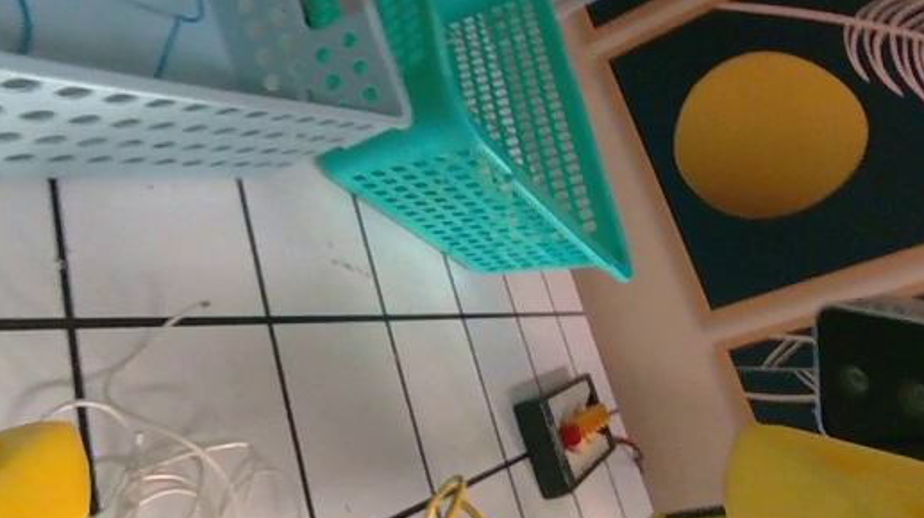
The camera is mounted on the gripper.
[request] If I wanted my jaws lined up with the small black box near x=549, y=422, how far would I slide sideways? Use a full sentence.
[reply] The off-center distance of the small black box near x=549, y=422 from the gripper centerline is 10.7 centimetres right.
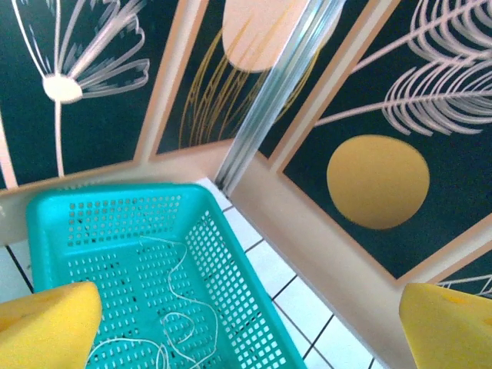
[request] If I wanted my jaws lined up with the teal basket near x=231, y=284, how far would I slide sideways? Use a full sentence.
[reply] The off-center distance of the teal basket near x=231, y=284 from the gripper centerline is 2.3 centimetres left.
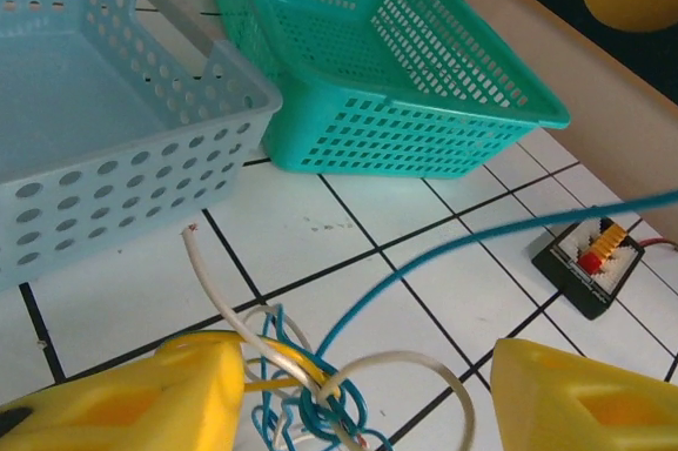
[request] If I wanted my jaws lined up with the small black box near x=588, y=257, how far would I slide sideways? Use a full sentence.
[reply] The off-center distance of the small black box near x=588, y=257 from the gripper centerline is 19.4 centimetres right.
